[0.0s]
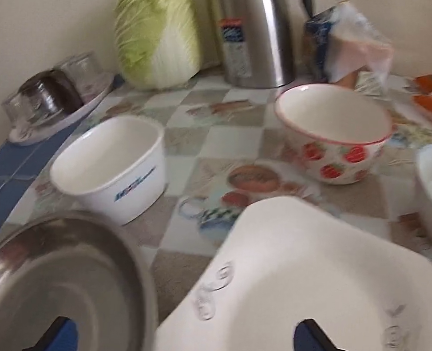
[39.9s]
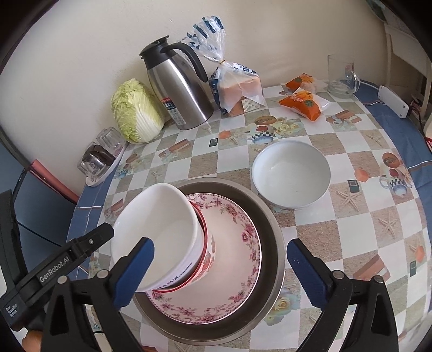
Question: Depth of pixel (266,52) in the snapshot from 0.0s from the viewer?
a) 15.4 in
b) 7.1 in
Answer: a) 15.4 in

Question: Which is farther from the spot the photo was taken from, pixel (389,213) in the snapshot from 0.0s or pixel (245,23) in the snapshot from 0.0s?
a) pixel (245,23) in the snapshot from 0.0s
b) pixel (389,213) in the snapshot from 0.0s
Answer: a) pixel (245,23) in the snapshot from 0.0s

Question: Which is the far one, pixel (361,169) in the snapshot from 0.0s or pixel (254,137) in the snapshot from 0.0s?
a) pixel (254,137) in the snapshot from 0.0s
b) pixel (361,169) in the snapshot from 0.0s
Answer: a) pixel (254,137) in the snapshot from 0.0s

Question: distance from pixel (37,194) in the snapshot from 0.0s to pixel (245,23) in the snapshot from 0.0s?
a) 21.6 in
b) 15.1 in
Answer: b) 15.1 in

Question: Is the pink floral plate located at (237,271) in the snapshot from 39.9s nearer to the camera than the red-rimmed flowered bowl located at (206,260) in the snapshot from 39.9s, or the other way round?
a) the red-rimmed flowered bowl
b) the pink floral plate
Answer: a) the red-rimmed flowered bowl

